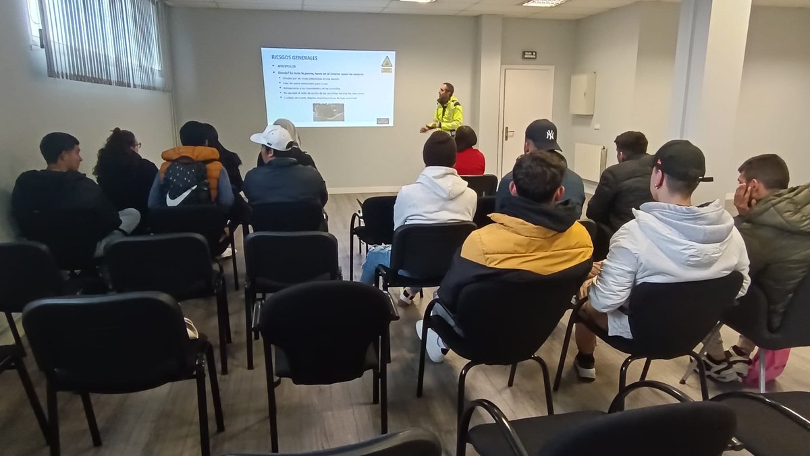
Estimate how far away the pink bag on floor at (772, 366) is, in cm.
257.4
